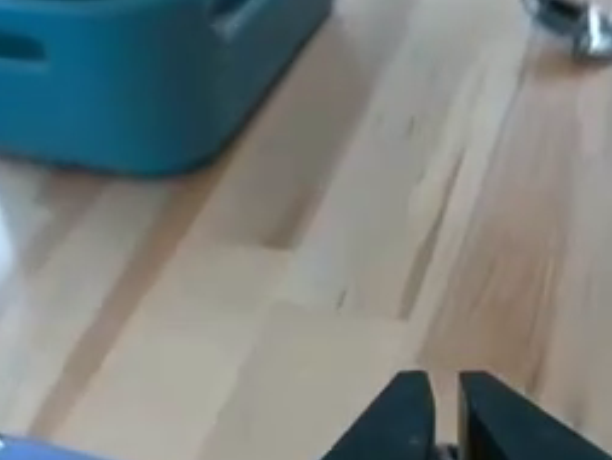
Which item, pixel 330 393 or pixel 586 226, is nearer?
pixel 330 393

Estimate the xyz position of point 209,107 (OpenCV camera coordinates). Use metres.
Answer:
(-0.036, -0.046, 0.306)

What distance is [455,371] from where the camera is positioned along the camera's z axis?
23.0cm

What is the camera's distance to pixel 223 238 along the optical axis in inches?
11.38

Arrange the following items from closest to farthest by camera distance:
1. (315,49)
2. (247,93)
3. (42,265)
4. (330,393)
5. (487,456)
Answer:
(487,456), (330,393), (42,265), (247,93), (315,49)

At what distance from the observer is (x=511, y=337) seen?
0.237 m

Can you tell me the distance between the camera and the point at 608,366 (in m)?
0.223

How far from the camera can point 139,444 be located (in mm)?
227

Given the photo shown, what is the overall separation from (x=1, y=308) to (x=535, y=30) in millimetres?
265

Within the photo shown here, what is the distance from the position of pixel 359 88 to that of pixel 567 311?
0.154 meters

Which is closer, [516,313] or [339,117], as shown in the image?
[516,313]

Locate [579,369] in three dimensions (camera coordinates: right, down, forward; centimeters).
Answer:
(8.1, 4.1, 22.4)

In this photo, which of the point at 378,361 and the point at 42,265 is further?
the point at 42,265

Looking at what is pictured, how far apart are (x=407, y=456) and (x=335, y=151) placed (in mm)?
251

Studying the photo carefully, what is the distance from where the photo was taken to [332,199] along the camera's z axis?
297 mm

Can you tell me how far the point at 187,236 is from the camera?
0.961 feet

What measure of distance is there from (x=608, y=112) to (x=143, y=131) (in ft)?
0.609

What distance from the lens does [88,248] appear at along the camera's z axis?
29.4cm

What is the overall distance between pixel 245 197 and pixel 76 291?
2.79 inches

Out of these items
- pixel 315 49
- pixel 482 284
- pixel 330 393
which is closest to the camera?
pixel 330 393

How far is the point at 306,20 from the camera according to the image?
0.375m

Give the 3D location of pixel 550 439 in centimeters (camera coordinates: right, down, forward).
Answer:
(2.5, 2.2, 7.8)

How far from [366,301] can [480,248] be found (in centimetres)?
4.5
